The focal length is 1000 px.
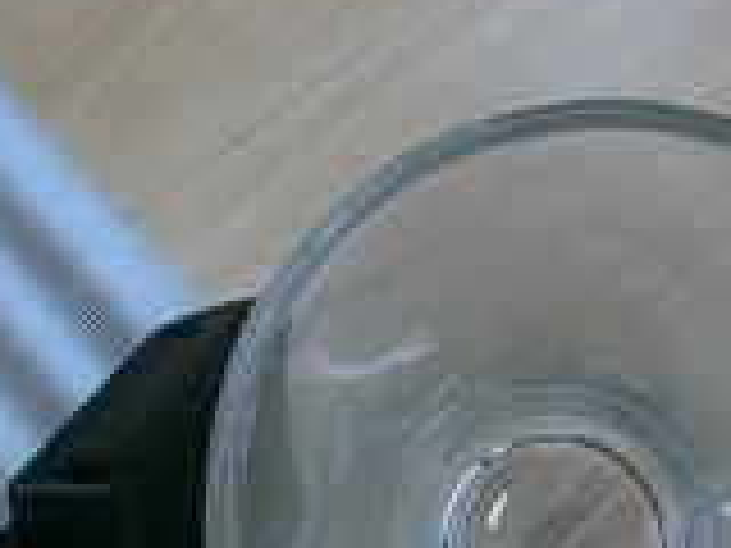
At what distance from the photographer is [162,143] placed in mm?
267

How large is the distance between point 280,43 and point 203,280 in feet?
0.222

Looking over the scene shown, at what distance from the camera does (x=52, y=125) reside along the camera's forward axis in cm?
27.4

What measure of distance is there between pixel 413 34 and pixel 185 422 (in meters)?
0.197

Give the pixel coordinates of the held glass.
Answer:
(609, 495)

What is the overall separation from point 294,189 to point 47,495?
0.187 metres

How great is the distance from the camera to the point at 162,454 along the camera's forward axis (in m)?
0.079

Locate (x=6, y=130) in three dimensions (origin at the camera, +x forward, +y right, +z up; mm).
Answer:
(276, -92, 37)

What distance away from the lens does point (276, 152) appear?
0.260m

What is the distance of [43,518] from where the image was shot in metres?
0.073

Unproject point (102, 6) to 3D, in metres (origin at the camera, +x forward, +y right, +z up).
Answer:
(0.285, -0.070, 0.072)

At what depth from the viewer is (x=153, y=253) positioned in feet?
0.842

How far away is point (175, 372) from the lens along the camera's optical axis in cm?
9.0

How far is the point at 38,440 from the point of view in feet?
0.802

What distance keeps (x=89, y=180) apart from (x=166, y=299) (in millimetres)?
40
